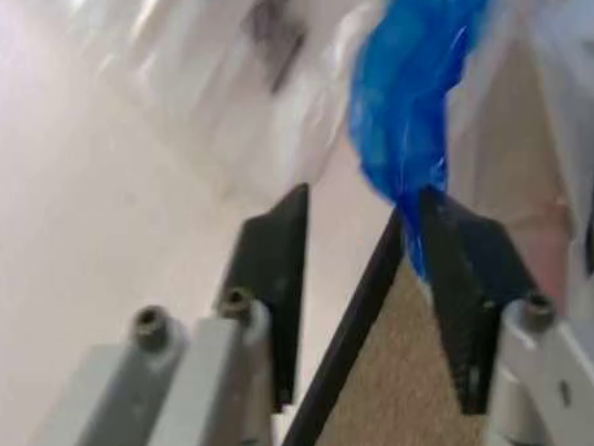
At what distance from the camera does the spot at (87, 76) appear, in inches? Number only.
9.3
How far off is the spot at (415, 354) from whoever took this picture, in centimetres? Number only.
45.6
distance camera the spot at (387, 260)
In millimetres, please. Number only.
475
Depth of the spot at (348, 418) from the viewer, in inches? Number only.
18.6
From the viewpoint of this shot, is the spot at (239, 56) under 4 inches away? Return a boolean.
False
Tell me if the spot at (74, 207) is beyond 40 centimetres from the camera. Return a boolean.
False
